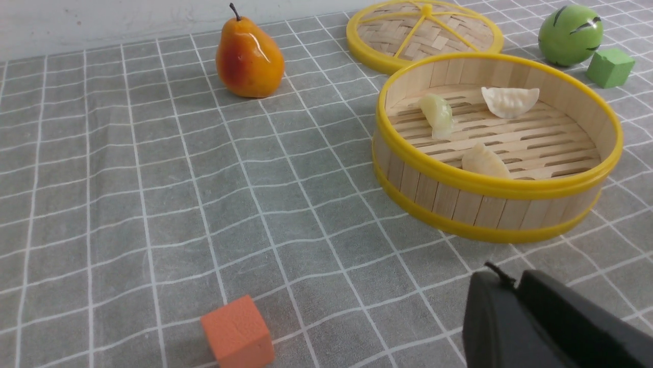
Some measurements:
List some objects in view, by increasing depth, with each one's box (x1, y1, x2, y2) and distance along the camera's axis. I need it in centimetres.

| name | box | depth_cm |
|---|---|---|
| orange block | [200, 295, 274, 368] | 29.2 |
| white dumpling | [462, 142, 512, 179] | 39.5 |
| bamboo steamer basket | [372, 53, 623, 243] | 43.7 |
| white dumpling | [418, 94, 454, 140] | 45.4 |
| white dumpling | [481, 87, 540, 119] | 47.5 |
| orange pear | [216, 3, 285, 98] | 51.0 |
| green block | [586, 48, 635, 88] | 55.8 |
| woven steamer lid | [346, 0, 504, 74] | 62.1 |

